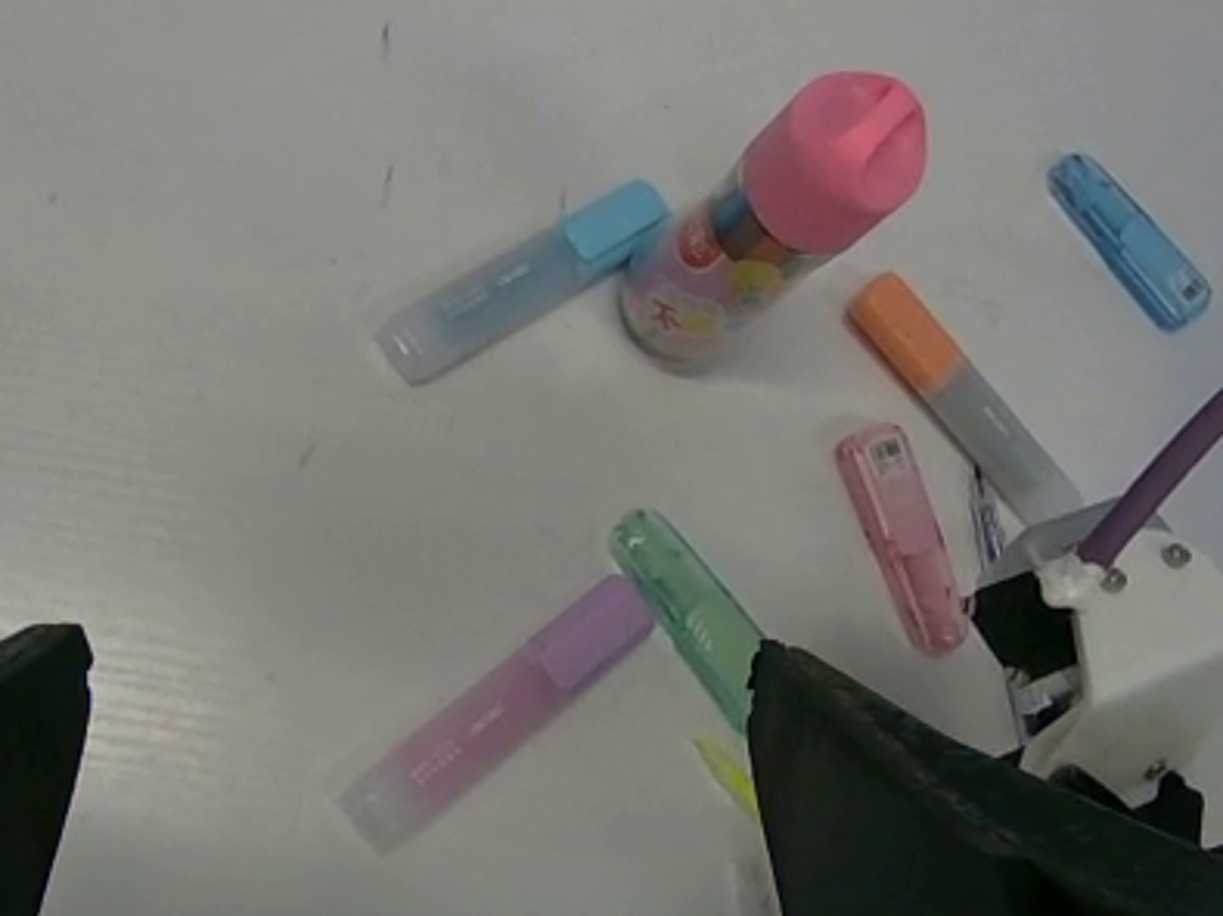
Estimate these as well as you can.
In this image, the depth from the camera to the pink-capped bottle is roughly 12.4 inches.
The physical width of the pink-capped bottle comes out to 1.5 inches.
